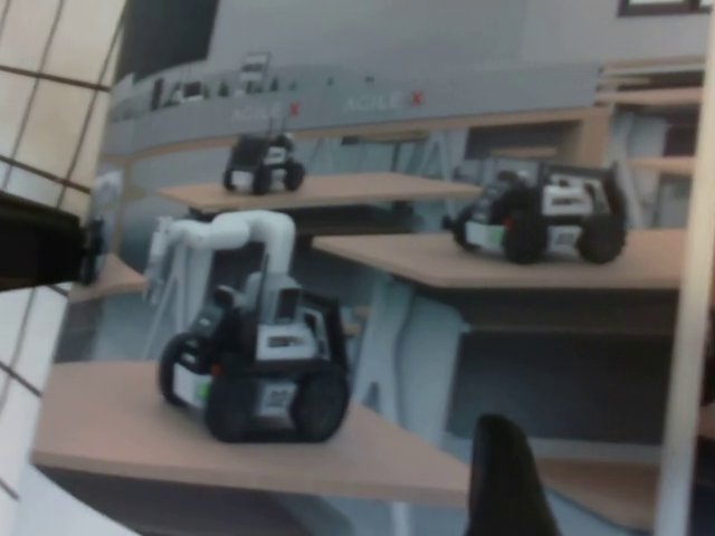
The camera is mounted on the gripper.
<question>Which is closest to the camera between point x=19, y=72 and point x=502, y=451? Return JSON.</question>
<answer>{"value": "point x=502, y=451"}</answer>
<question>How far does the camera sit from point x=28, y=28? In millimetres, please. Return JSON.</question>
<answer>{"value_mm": 308}</answer>
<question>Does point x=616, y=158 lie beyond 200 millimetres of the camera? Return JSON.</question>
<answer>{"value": false}</answer>
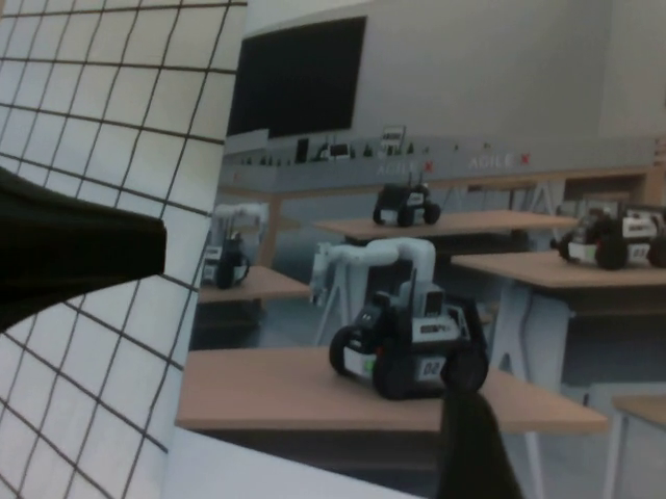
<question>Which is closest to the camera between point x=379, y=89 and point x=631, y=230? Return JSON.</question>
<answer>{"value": "point x=631, y=230"}</answer>
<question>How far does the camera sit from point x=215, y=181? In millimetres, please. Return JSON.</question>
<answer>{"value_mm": 345}</answer>
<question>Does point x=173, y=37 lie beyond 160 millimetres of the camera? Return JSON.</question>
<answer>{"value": true}</answer>
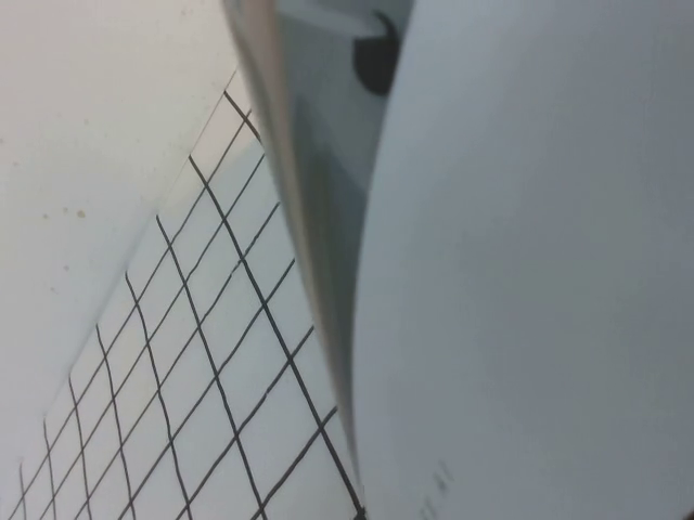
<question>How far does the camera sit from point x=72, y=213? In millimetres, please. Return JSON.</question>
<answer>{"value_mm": 439}</answer>
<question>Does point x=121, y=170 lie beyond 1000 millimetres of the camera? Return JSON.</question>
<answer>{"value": false}</answer>
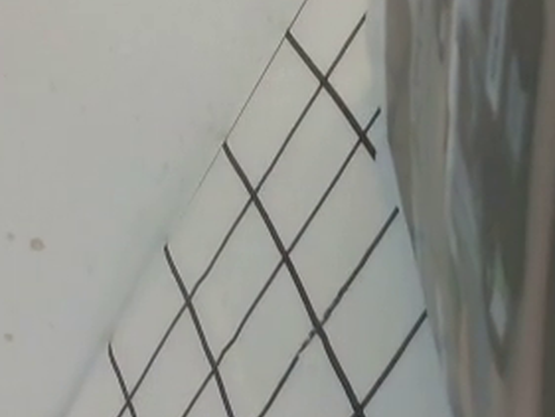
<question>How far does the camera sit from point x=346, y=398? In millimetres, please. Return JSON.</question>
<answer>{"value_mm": 370}</answer>
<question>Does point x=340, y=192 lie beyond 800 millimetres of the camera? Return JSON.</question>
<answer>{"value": false}</answer>
